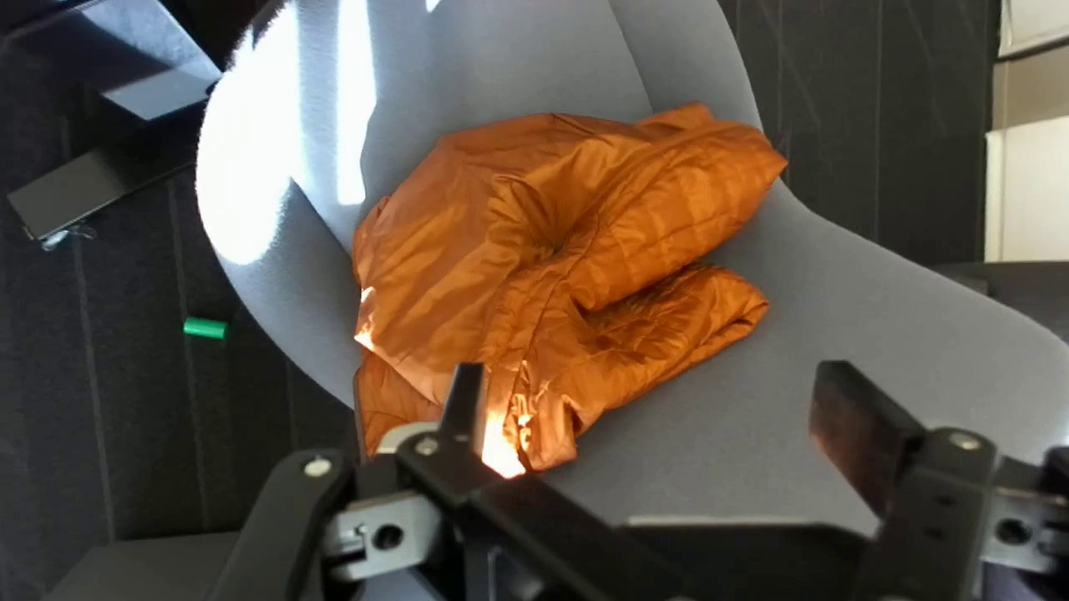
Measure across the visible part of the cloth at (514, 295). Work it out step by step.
Real span ≈ 40.7 cm
Edge pixels: (358, 306), (744, 280)
Span in pixels = √((744 − 358)² + (306 − 280)²) = 387 px
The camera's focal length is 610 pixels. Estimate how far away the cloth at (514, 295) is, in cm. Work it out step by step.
Distance = focal length × real span ÷ span in pixels = 610 × 40.7 ÷ 387 = 64.2 cm
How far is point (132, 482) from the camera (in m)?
1.086
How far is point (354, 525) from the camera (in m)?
0.107
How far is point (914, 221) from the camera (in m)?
1.763
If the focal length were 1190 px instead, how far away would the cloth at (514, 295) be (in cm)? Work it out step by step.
Distance = focal length × real span ÷ span in pixels = 1190 × 40.7 ÷ 387 = 125.1 cm
